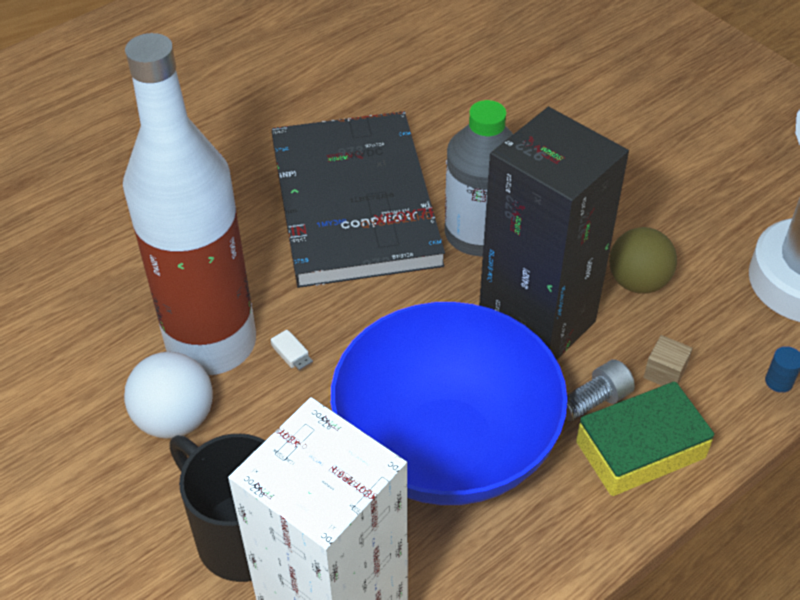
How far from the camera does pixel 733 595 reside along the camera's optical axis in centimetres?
177.4

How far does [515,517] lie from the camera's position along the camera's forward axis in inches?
33.75

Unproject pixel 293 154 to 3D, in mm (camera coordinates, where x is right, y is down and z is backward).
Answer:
(-100, -137, -1087)

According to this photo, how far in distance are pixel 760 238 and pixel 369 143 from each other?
1.206 ft

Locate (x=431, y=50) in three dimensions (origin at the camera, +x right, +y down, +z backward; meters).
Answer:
(0.033, -0.263, -1.217)

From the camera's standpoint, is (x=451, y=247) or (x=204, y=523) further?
(x=451, y=247)

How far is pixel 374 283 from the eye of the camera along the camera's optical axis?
3.304ft

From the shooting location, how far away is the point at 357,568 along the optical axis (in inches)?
25.76

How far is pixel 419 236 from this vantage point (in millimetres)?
1018

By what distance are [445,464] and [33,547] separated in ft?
1.018

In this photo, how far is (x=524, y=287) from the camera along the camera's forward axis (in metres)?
0.895

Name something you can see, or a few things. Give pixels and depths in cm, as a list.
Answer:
- plug [291, 351]: 94.7 cm
- bolt [600, 389]: 90.4 cm

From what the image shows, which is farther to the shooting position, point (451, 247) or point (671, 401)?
point (451, 247)

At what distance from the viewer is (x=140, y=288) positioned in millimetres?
1005

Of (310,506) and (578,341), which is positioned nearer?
(310,506)

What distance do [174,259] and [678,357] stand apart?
1.316ft

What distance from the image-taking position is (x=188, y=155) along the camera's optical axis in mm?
788

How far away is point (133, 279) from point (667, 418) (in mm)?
470
